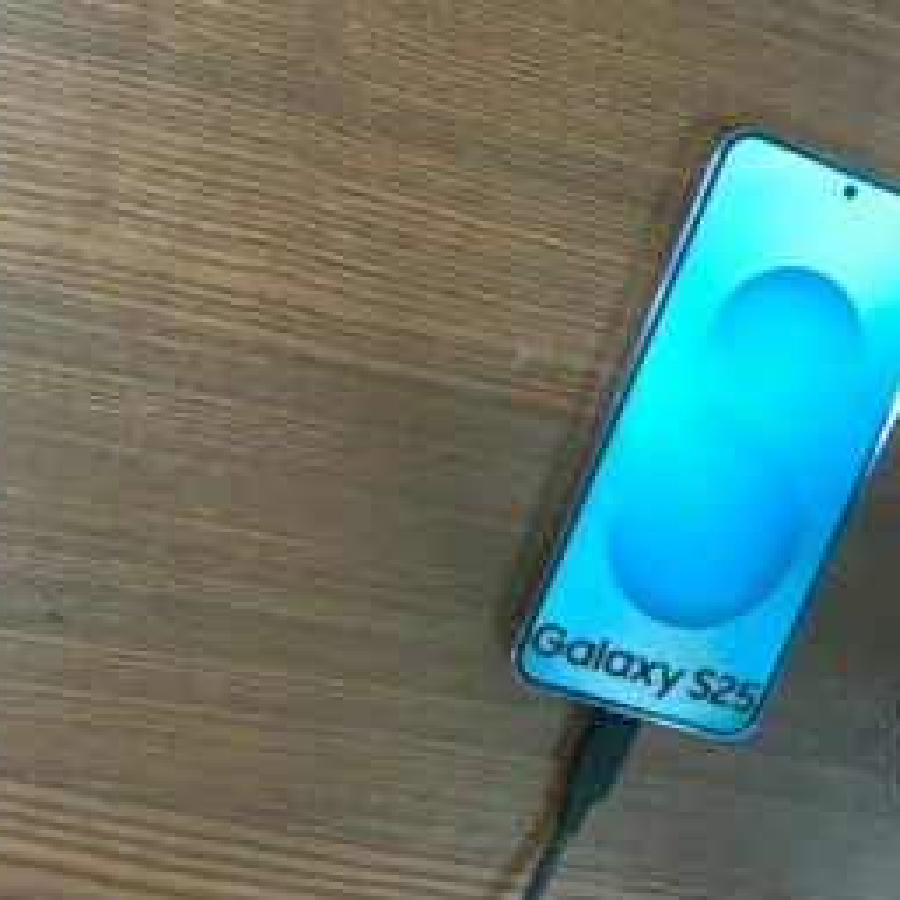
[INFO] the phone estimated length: 145 mm
